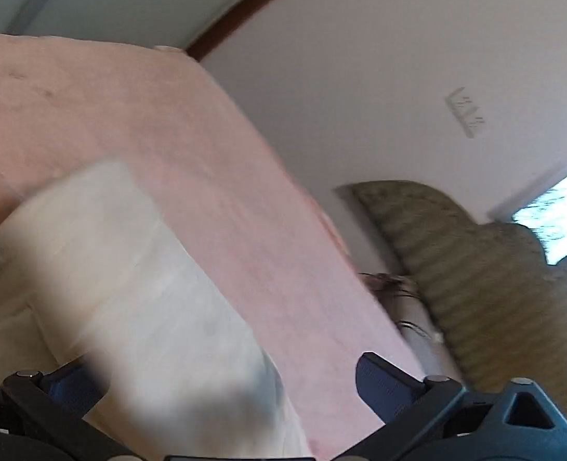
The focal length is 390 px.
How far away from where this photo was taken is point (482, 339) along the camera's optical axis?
133.4 cm

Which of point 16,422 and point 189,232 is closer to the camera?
point 16,422

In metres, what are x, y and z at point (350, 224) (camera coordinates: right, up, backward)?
(0.232, 0.022, -1.350)

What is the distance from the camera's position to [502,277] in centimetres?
125.8

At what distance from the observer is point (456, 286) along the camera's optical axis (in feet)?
4.282

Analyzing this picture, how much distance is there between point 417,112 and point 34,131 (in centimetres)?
122.0

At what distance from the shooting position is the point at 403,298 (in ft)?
3.875

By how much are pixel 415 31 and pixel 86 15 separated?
0.980 m

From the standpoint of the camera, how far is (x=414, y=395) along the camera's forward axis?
0.315ft

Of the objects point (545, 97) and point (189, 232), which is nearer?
point (189, 232)

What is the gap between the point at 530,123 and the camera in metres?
1.134

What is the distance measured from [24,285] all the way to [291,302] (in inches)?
11.35

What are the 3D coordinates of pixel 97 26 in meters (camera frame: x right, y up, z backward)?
(-0.421, 0.496, -0.756)

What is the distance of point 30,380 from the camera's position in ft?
0.266

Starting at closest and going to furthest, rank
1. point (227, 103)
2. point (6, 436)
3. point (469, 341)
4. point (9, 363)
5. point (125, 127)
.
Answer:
point (6, 436) → point (9, 363) → point (125, 127) → point (227, 103) → point (469, 341)

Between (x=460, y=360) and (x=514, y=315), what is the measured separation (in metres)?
0.282

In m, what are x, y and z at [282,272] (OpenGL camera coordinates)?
(-0.001, -0.044, -0.407)

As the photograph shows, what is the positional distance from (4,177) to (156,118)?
0.211 metres

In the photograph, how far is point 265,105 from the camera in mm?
1290

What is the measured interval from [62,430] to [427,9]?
4.560 ft

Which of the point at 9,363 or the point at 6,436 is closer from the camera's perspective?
the point at 6,436

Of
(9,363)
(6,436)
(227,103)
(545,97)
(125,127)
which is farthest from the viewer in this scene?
(545,97)

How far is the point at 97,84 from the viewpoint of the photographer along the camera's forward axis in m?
0.281
